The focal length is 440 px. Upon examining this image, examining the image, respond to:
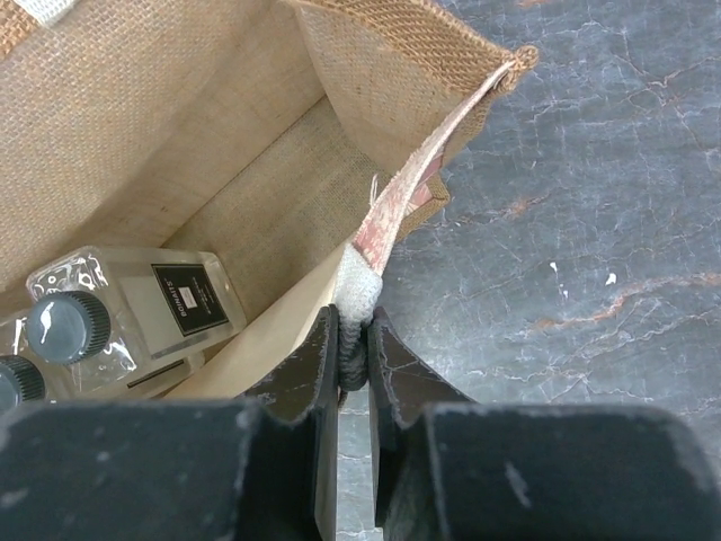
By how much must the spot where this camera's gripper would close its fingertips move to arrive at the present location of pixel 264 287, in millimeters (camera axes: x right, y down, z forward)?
(-81, -3, 231)

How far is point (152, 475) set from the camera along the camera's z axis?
3.1cm

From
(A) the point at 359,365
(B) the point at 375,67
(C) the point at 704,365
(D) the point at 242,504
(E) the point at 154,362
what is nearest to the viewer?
(D) the point at 242,504

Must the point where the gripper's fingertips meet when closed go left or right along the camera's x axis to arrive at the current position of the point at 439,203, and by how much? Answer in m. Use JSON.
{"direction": "right", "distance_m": 0.066}

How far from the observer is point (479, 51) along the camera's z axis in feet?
0.404

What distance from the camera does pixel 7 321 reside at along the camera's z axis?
0.743 ft

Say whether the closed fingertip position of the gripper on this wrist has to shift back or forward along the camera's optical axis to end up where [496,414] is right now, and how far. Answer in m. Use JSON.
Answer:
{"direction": "back", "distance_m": 0.116}

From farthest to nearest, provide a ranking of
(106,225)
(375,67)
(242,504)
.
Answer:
(106,225) > (375,67) > (242,504)

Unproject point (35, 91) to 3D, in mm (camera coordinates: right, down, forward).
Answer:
(-132, -73, 177)

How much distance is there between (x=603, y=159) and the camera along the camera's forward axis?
0.358 m

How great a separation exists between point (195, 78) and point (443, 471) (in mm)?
238

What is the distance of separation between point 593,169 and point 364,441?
0.975ft

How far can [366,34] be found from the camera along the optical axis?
0.506 ft

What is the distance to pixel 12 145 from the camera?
0.189m

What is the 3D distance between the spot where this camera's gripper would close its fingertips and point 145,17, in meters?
0.150

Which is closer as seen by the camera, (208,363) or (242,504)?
(242,504)

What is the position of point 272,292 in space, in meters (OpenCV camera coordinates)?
(-0.076, 0.018, 0.380)

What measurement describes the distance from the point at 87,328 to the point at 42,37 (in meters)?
0.123

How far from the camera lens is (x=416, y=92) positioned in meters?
0.168

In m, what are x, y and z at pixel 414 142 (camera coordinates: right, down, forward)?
(0.026, -0.064, 0.217)

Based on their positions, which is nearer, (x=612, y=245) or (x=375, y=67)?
(x=375, y=67)

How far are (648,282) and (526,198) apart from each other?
4.72 inches

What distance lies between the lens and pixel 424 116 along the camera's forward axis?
7.17 inches

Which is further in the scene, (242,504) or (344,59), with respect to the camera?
(344,59)

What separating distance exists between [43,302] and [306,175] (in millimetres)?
220

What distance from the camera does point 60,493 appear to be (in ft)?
0.100

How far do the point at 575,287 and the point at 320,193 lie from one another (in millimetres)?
226
